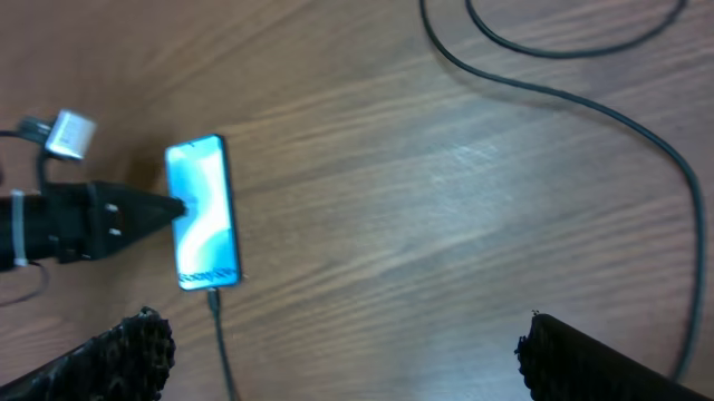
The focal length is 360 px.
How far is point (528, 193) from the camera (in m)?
0.293
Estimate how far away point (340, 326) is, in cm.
33.4
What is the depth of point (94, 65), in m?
0.455
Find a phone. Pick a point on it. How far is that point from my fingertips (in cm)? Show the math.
Where the fingertips would meet: at (352, 331), depth ≈ 9.5 cm
Phone: at (196, 157), depth ≈ 38.8 cm
Ahead = object depth − fingertip depth = 38.8 − 9.5 = 29.3 cm
Right of the fingertips ≈ -16.8 cm
Down from the fingertips ≈ -7.9 cm
Total distance = √(ahead² + right² + down²) = √(29.3² + (-16.8)² + (-7.9)²) = 34.7 cm
